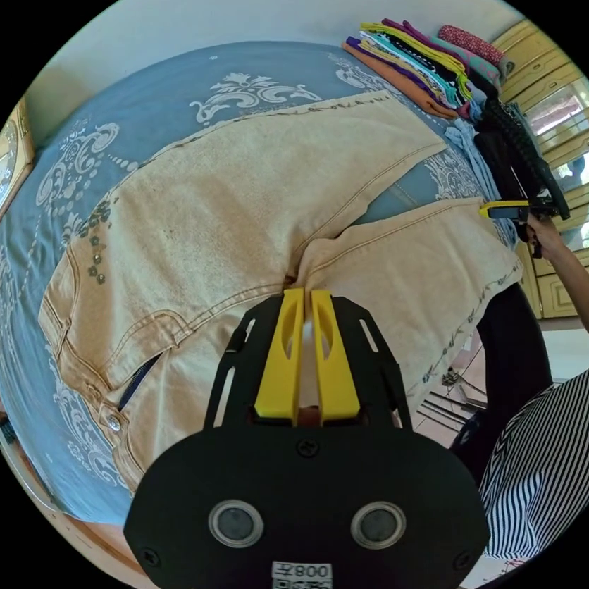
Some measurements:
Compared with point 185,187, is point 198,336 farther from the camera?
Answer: no
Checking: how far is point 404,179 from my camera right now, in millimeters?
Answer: about 348 mm
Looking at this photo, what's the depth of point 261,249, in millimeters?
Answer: about 252 mm
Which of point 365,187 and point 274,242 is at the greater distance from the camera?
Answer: point 365,187
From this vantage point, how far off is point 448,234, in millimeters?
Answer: about 339 mm
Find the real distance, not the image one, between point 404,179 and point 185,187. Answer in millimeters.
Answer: about 420 mm
